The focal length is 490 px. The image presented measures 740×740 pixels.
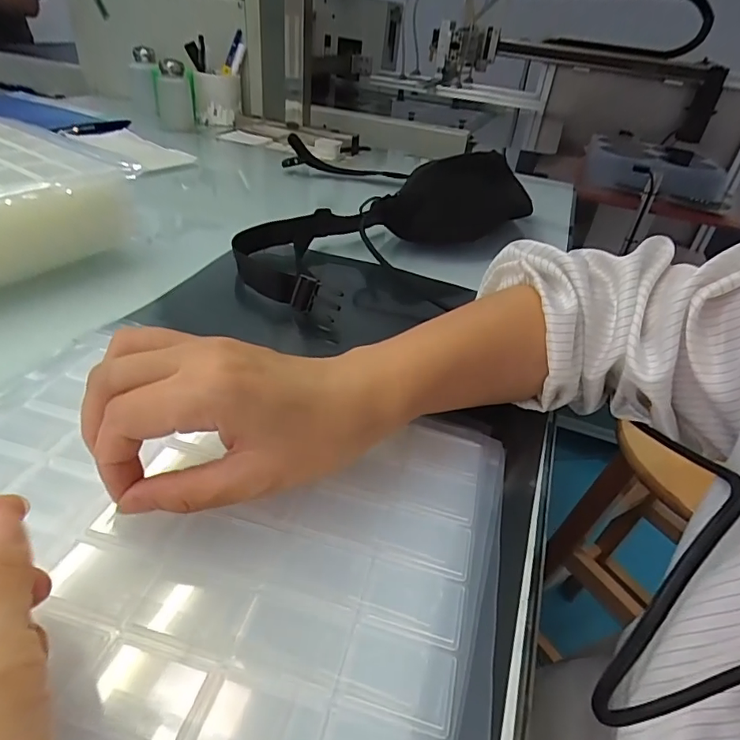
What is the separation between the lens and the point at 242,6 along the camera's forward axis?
1.046m

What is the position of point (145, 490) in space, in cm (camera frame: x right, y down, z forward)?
(-9.7, 5.2, 21.4)

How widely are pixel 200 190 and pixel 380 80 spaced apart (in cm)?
89.9

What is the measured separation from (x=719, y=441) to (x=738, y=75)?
5.666ft

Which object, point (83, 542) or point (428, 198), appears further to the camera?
point (428, 198)

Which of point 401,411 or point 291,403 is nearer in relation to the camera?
point 291,403

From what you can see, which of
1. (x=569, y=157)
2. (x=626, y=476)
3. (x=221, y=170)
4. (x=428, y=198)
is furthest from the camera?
(x=569, y=157)

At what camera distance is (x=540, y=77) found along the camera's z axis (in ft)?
5.044

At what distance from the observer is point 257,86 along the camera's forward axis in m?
1.162

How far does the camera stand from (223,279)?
1.534 feet

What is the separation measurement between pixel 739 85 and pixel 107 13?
1.727 m

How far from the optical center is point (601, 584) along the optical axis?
719mm

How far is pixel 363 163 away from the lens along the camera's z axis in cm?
101.8

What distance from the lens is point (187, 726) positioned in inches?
6.38

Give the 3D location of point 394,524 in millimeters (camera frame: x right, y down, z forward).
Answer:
(12, 75, 236)

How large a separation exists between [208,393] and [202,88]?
1037 mm

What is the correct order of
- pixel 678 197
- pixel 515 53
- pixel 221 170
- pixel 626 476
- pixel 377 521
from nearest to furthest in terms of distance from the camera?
pixel 377 521, pixel 626 476, pixel 221 170, pixel 678 197, pixel 515 53

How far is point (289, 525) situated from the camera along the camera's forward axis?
229mm

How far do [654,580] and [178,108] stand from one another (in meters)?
1.316

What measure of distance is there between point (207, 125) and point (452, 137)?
53.9 centimetres

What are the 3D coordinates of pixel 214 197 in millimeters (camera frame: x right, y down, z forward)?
(-371, -411, 1187)

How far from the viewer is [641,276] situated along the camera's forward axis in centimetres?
30.1

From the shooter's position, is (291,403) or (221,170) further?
(221,170)
